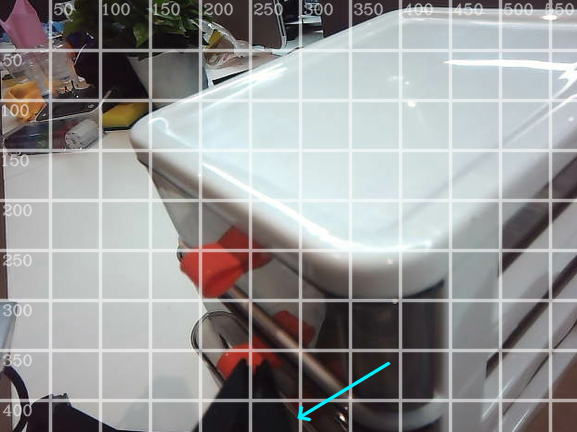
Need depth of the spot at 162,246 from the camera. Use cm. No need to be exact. 52
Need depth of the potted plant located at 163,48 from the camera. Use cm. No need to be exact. 77
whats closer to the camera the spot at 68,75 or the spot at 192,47 spot at 192,47
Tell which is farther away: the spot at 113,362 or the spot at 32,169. spot at 32,169
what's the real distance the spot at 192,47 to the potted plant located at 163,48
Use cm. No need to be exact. 6
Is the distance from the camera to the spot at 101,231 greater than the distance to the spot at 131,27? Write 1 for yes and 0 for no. 0
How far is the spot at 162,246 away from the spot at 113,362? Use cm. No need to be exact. 16
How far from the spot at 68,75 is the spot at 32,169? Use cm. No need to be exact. 45
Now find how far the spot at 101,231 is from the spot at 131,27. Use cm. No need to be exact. 39
